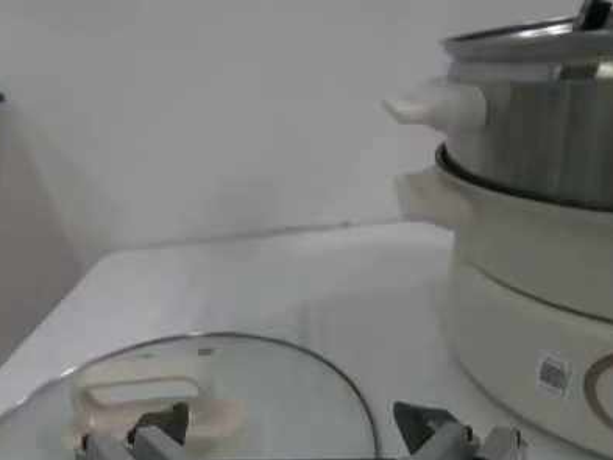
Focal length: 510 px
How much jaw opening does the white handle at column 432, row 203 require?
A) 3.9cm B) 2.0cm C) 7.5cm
A)
